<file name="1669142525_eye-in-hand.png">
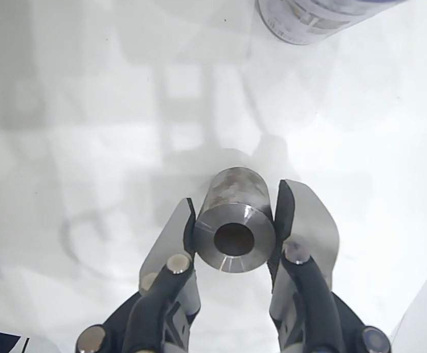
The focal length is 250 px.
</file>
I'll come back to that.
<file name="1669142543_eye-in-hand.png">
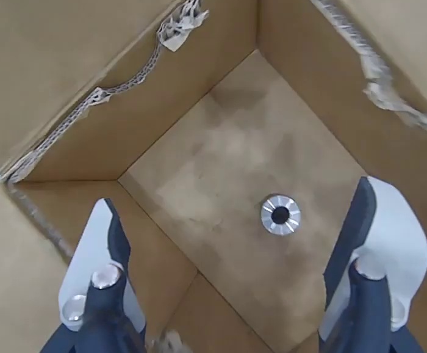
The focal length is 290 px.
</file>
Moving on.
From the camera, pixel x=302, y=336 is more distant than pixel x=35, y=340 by 134 mm.
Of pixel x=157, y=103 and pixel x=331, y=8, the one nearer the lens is pixel x=331, y=8.
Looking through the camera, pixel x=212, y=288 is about 337 mm away.
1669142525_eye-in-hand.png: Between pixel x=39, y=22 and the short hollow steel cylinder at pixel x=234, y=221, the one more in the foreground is the short hollow steel cylinder at pixel x=234, y=221.
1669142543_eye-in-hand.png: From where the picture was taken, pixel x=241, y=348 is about 291 mm away.
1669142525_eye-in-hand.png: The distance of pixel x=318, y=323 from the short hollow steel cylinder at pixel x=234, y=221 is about 49 mm.
